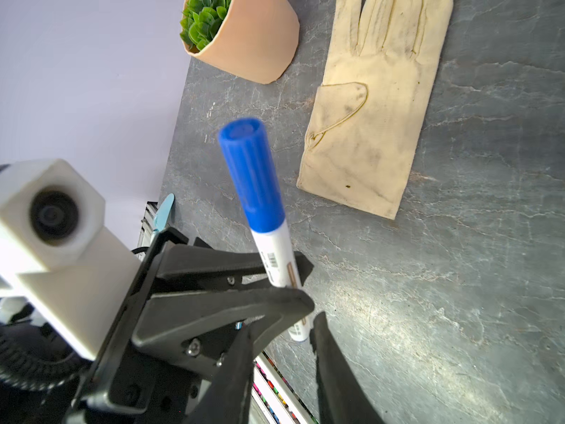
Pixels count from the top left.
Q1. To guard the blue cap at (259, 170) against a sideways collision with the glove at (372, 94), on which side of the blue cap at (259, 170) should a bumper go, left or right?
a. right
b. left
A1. a. right

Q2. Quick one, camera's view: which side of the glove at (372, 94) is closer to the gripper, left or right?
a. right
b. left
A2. b. left

